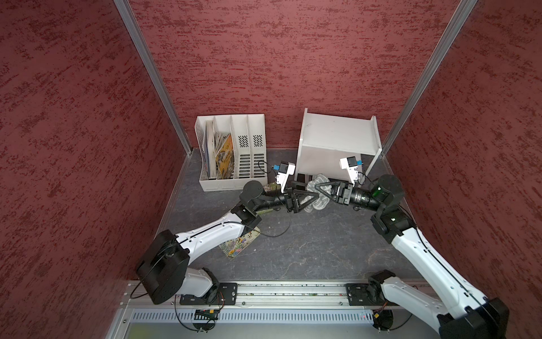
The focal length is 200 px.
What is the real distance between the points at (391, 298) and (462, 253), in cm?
36.2
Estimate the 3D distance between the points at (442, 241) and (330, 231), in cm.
44.7
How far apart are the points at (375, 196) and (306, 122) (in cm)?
40.9
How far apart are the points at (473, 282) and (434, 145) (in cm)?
52.6
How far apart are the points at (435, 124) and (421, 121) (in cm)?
9.7
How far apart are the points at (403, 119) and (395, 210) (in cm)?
69.8
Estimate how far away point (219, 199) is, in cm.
101.5
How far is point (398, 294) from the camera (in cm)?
58.4
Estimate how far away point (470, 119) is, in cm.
71.8
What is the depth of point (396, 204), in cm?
55.0
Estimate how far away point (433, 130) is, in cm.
89.4
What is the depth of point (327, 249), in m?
0.866
